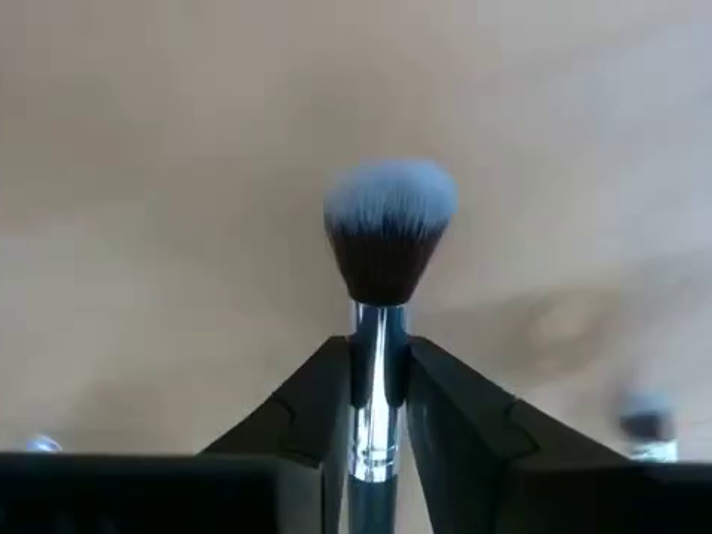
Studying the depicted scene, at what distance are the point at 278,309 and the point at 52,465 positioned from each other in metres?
0.08

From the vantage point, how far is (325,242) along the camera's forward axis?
10.6 cm

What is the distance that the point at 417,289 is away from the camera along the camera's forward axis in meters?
0.11

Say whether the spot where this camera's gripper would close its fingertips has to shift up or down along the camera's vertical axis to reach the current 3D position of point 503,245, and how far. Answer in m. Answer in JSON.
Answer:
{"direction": "up", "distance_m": 0.025}

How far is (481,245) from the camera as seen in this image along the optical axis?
10.8 centimetres

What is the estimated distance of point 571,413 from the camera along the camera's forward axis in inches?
4.82

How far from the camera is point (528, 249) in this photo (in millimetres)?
108

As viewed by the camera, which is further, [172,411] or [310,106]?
[172,411]

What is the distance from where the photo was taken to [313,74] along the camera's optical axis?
0.312ft

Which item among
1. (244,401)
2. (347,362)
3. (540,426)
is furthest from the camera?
(244,401)

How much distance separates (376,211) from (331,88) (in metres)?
0.03

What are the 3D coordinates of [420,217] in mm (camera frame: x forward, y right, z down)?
(102, 13, -10)

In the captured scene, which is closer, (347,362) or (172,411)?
(347,362)

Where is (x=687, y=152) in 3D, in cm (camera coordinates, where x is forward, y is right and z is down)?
(10.3, 6.7, -2.3)

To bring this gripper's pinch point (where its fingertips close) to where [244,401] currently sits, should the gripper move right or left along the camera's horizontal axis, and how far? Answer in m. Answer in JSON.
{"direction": "left", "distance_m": 0.029}

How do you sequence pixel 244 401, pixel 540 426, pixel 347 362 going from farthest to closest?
1. pixel 244 401
2. pixel 347 362
3. pixel 540 426

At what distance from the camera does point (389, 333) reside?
10.0cm

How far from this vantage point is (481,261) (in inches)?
4.28

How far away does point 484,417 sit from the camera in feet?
0.23

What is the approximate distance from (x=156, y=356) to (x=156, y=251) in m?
0.03

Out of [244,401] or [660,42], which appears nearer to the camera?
[660,42]

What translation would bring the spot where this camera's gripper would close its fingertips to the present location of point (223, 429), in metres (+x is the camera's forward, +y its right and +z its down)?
(0.011, -0.035, 0.022)

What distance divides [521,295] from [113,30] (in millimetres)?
102

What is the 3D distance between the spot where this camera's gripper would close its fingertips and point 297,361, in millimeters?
16

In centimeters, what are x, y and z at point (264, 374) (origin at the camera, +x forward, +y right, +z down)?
(11.6, -2.2, 2.6)

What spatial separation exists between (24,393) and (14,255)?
0.04m
